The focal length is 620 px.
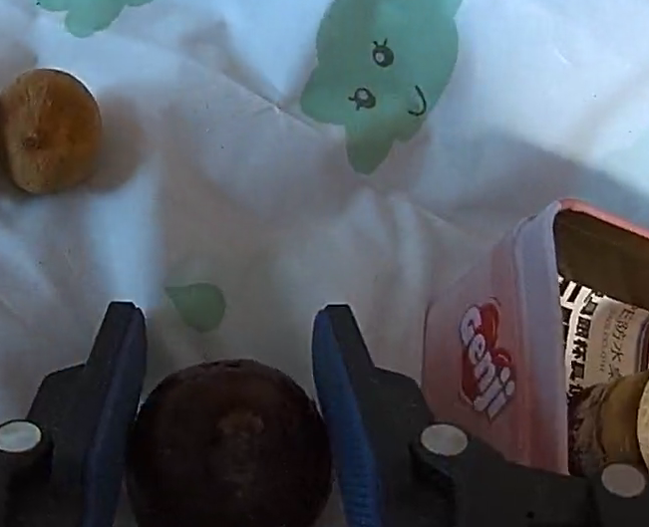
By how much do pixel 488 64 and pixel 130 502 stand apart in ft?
0.501

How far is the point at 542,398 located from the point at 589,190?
10.8cm

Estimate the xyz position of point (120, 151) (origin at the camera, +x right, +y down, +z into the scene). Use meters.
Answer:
(-0.048, -0.026, 0.137)

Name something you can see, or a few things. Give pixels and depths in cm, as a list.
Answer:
- dark round fruit (230, 461): 9.9 cm
- pink Genji tin (492, 357): 12.3 cm

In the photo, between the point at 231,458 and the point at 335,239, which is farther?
the point at 335,239

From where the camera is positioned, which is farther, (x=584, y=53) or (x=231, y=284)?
(x=584, y=53)

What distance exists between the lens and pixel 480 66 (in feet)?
0.576

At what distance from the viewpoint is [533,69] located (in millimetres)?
176

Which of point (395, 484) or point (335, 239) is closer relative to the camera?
point (395, 484)

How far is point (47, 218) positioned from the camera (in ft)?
0.421

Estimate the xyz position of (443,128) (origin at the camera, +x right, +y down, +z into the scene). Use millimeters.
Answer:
(36, -40, 180)

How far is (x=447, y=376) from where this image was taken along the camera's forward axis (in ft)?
0.452

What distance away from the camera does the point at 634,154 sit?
0.185 m

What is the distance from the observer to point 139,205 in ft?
0.443

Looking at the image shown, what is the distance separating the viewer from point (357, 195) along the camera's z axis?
0.541ft

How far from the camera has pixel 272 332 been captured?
0.137m

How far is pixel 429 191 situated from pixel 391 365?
57mm

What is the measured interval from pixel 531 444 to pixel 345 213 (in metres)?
0.082
